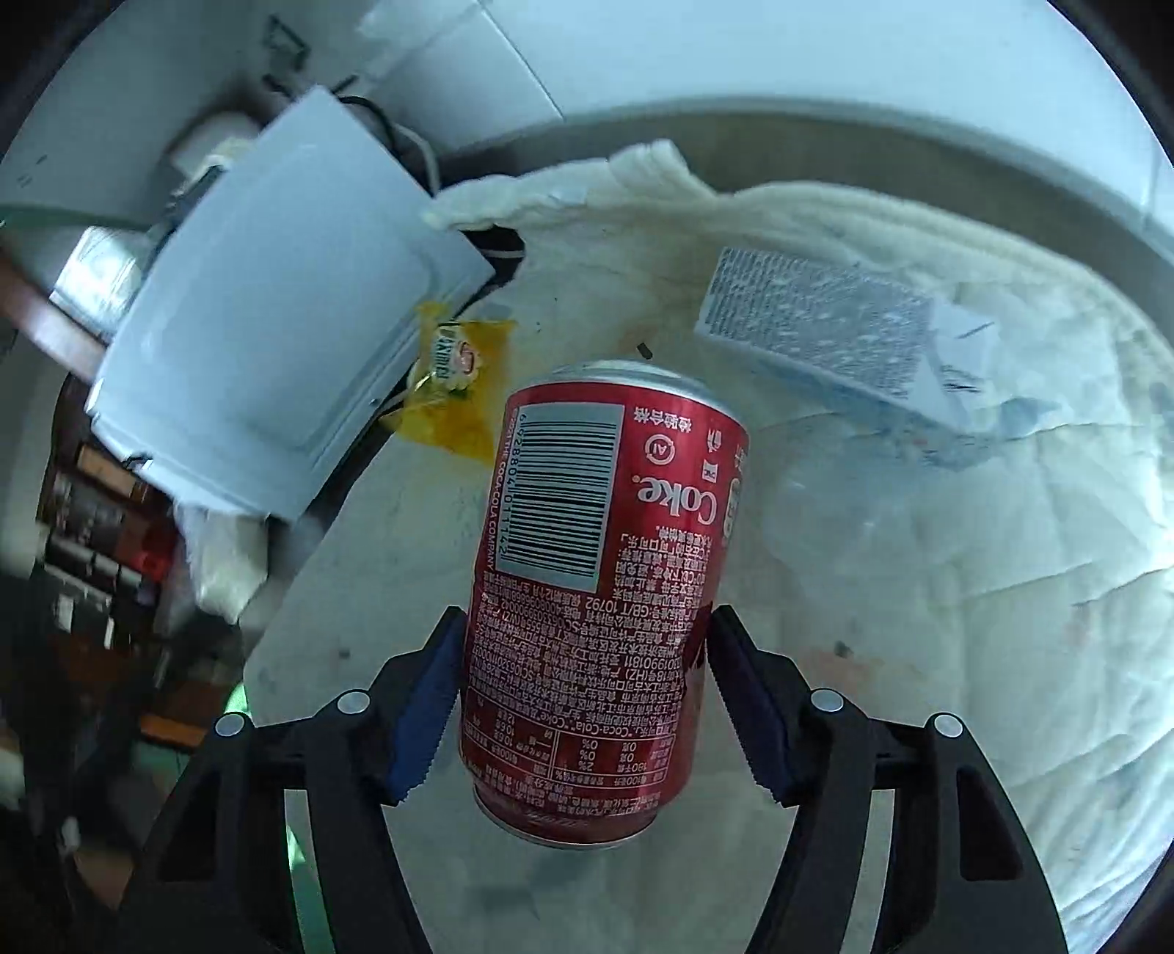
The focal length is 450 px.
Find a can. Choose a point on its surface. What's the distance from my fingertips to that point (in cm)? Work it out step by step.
Where the fingertips would meet: at (591, 623), depth ≈ 12.9 cm
Can: at (617, 472), depth ≈ 8.8 cm
Ahead = object depth - fingertip depth = 8.8 - 12.9 = -4.1 cm
Right of the fingertips ≈ 0.5 cm
Down from the fingertips ≈ -4.2 cm
Straight-line distance = sqrt(ahead^2 + right^2 + down^2) = sqrt((-4.1)^2 + 0.5^2 + (-4.2)^2) = 5.9 cm
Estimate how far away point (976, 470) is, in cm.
13.6
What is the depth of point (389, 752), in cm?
6.5
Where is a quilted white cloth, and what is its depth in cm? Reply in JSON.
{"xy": [968, 597], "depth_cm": 12.3}
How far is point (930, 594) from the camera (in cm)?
13.2
